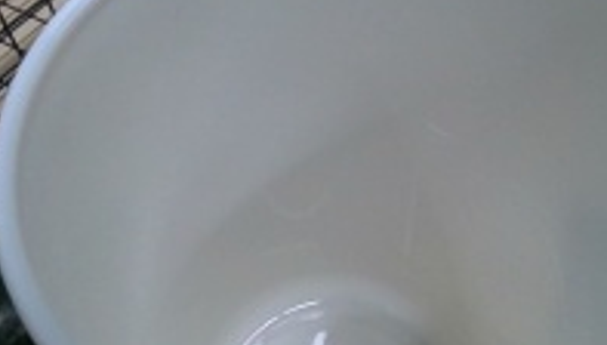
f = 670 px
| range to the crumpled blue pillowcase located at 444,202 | not in view |
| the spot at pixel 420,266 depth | 12.0 cm |
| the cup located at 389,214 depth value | 11.2 cm |
